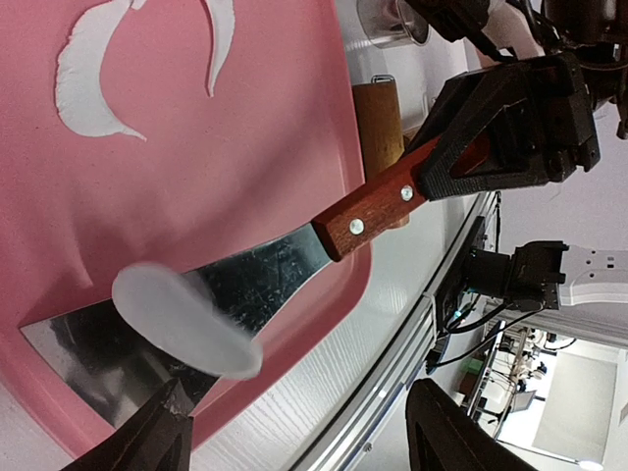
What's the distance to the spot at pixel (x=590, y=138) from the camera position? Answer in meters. approx. 0.126 m
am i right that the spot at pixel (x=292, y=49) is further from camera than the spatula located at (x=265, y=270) yes
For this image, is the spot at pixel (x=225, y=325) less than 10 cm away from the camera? no
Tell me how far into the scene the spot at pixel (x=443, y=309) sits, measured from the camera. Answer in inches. approx. 14.8 in
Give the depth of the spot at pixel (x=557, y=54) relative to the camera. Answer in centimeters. approx. 11.7 cm
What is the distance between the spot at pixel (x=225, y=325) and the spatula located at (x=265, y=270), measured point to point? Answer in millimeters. approx. 28 mm
